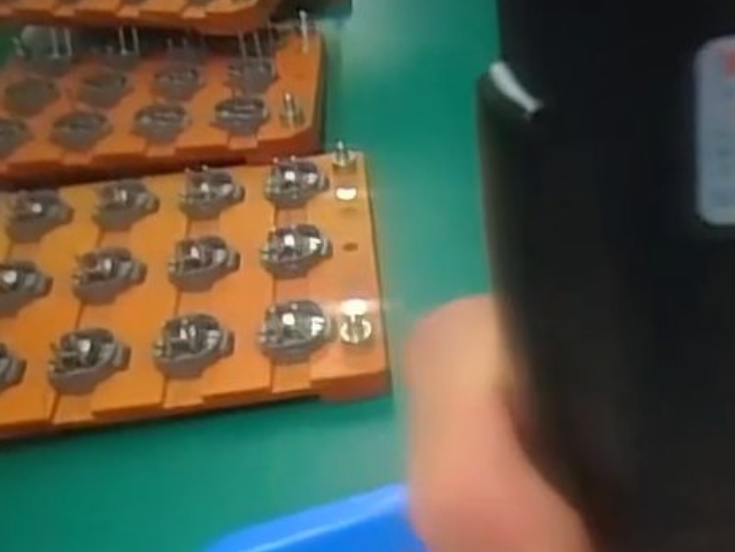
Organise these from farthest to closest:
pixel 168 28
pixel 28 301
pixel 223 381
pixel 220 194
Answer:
pixel 168 28 > pixel 220 194 > pixel 28 301 > pixel 223 381

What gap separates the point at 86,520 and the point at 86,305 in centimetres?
8.8

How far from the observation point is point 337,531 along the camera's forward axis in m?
0.285

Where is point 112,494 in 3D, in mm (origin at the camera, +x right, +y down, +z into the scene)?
(-97, 83, 365)

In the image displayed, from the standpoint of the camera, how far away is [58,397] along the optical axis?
0.359m

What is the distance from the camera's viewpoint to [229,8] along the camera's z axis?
517 millimetres

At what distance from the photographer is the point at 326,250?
39.9 cm

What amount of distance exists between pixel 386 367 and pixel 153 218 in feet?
0.500

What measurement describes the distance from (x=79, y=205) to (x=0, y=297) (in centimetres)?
6.3

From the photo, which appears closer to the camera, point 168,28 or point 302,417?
point 302,417

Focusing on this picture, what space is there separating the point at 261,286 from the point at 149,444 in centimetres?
7.5

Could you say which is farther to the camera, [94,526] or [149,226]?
[149,226]

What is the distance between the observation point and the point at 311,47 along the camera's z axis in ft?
1.821

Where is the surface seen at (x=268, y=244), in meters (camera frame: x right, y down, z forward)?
(-0.043, -0.014, 0.407)

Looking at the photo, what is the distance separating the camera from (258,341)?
1.186 ft

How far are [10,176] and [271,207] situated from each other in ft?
0.431

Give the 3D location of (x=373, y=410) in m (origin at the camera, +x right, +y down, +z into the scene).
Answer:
(0.002, 0.052, 0.360)

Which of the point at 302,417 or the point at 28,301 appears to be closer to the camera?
the point at 302,417

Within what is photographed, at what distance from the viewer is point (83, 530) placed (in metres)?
0.362

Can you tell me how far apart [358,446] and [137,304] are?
0.111 metres

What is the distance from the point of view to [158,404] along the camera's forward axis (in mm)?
349

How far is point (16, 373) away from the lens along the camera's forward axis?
365mm

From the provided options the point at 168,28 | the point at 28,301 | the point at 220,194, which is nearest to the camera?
the point at 28,301
